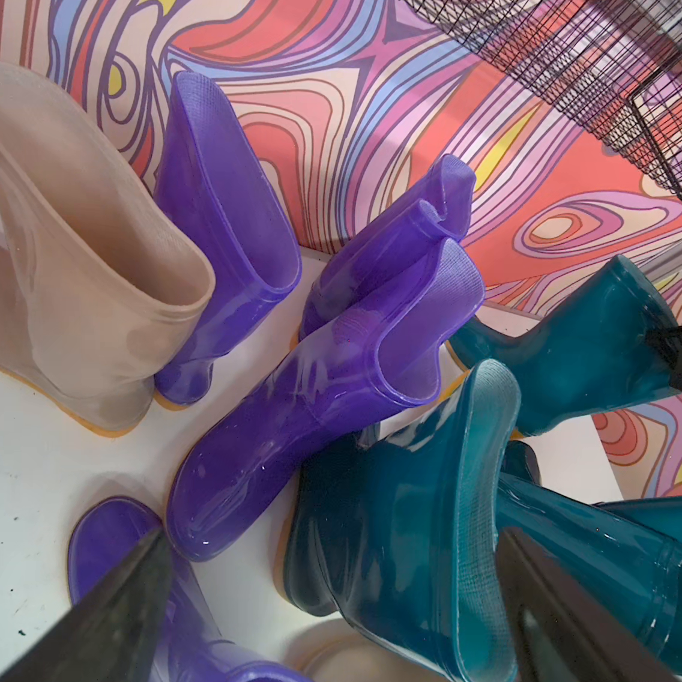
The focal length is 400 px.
- end effector lateral offset to the translucent purple rubber boot at pixel (428, 214): 81 mm to the right.
- the translucent purple rubber boot at pixel (428, 214) height off gripper centerline, wrist view: 13 mm up.
- the translucent purple rubber boot at pixel (428, 214) forward offset from the gripper tips along the gripper's pointing direction: 277 mm.
